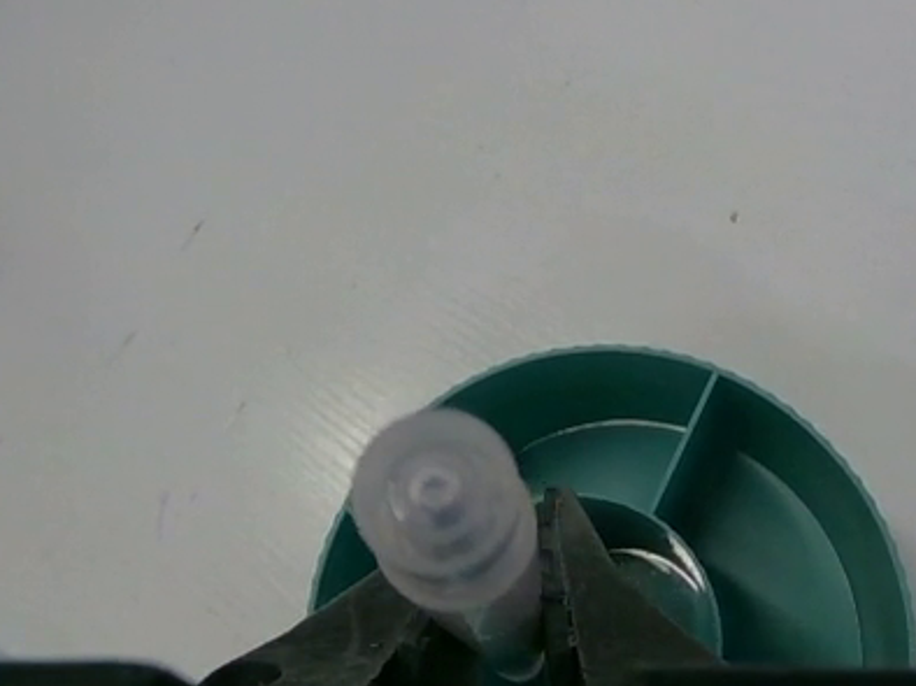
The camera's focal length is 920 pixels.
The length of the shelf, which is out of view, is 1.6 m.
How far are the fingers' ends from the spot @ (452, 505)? 2.8 inches
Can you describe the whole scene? The view looks down on a pale, slightly marked surface with a round green compartmented container at the lower right. In front of it, dark gripper fingers hold a blurry, translucent cylindrical object with a rounded end. The rest of the surface is mostly empty apart from small specks and scuffs.
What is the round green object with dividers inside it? It is a round container split into compartments, like a desk organizer or divided tray.
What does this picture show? A dark gripper holds a translucent, whitish cylindrical object over a round green divided container on a pale surface.
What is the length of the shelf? The shelf is 1.6 m long.
